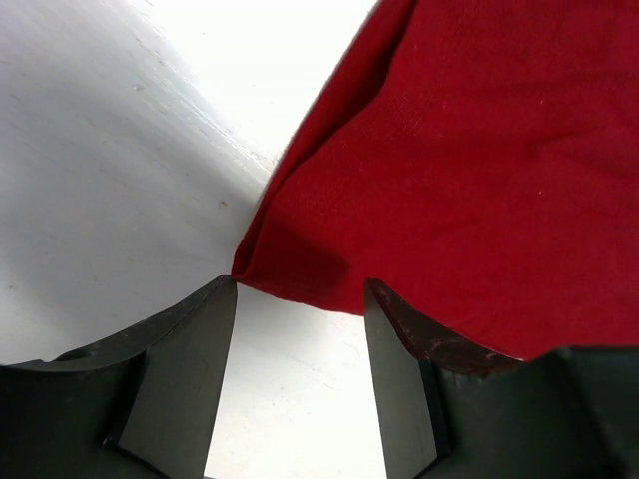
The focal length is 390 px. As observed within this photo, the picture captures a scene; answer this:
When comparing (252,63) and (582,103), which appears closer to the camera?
(252,63)

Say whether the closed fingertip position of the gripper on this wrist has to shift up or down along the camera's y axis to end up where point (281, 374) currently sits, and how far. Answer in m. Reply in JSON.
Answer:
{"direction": "down", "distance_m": 0.051}

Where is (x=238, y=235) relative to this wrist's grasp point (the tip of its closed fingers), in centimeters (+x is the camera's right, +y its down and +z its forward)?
(-2.4, -2.0, 0.6)

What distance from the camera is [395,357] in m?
0.09

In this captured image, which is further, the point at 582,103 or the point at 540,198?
the point at 540,198

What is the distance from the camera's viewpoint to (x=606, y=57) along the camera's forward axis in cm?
16.2

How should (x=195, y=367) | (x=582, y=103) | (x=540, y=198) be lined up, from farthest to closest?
1. (x=540, y=198)
2. (x=582, y=103)
3. (x=195, y=367)

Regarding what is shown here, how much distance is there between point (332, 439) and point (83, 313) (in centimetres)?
16.7

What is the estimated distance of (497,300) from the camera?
221 mm

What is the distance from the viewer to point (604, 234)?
0.712 feet

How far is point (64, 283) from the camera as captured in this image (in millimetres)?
143

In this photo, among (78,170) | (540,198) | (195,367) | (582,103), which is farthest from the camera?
(540,198)

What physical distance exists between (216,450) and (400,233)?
0.15 meters

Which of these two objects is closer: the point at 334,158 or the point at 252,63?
the point at 252,63

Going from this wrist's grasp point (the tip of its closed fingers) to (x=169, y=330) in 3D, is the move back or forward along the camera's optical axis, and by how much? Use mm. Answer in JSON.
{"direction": "back", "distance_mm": 58}

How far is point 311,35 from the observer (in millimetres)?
129

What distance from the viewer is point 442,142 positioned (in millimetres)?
159

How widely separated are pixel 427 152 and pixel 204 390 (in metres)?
0.12

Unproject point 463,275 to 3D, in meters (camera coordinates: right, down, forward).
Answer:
(0.079, 0.017, 0.203)

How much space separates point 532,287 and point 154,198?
206mm

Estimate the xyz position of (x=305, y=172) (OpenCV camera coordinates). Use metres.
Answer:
(-0.003, -0.027, 0.148)

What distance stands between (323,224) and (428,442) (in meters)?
0.11

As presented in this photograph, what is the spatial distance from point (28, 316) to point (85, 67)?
94mm

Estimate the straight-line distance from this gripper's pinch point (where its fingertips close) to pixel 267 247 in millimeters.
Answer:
21

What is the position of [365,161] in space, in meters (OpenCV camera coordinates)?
(0.021, -0.032, 0.153)

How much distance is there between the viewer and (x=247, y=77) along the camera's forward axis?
12.9 centimetres

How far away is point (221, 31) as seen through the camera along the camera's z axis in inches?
4.73
